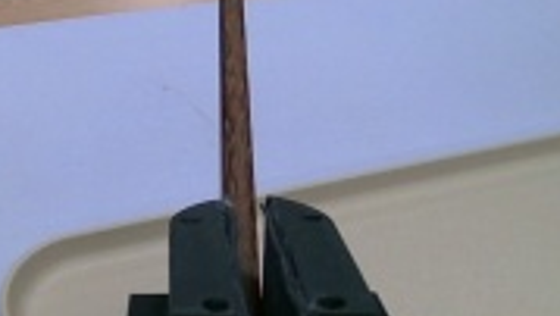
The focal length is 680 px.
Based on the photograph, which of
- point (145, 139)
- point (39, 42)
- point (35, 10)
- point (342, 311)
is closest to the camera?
point (342, 311)

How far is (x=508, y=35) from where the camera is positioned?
49.7cm

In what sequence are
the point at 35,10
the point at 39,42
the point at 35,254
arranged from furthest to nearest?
the point at 35,10 > the point at 39,42 > the point at 35,254

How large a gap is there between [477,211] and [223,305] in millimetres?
271

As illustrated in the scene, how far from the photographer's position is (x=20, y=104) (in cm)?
35.1

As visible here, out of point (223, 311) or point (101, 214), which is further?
point (101, 214)

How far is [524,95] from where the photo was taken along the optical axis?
0.433 m

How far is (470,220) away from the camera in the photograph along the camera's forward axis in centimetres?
32.6

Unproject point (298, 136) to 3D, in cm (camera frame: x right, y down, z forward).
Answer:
(0.8, -1.1, 36.4)

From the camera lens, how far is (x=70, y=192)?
11.87 inches

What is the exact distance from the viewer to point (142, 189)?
0.311 meters

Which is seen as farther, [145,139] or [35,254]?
[145,139]

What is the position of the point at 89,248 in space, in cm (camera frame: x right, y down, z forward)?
(-7.7, 3.7, 26.5)

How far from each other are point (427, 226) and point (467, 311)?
4.9 cm

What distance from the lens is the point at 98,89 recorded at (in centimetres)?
37.3

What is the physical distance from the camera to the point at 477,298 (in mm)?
285

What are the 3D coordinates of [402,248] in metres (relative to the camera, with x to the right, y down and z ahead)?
(0.051, 0.040, 0.302)

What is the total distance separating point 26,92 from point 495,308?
0.256 m

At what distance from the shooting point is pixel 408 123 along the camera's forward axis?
0.390 metres

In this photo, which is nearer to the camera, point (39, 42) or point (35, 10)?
point (39, 42)

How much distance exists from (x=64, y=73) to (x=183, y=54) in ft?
0.243

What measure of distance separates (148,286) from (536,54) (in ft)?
1.078

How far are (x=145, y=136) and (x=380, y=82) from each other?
0.151m
